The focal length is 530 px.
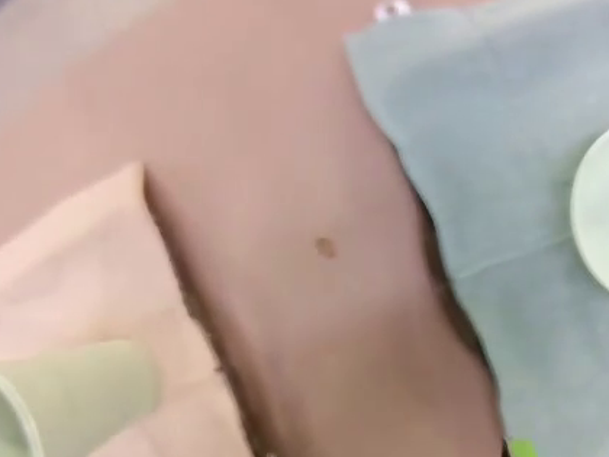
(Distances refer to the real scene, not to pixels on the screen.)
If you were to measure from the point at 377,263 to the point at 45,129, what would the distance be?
0.277 metres

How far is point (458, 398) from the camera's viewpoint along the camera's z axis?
33.9 cm

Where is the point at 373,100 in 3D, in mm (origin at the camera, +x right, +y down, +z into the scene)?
(44, -84, 338)

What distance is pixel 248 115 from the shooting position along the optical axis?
36.0cm

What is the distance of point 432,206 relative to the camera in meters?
0.328

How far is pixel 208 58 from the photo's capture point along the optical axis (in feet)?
1.194

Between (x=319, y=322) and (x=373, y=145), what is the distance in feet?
0.410

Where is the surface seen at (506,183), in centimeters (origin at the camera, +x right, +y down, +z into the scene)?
(12.5, -3.0, 31.1)

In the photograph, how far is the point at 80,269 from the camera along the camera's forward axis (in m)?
0.357

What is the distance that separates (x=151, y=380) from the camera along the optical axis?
0.355 metres

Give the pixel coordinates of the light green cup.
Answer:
(47, 425)

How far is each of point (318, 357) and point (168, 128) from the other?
0.635ft

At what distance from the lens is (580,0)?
30.3cm

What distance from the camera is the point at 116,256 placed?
1.184 feet

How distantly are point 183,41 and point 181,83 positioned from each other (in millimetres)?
33
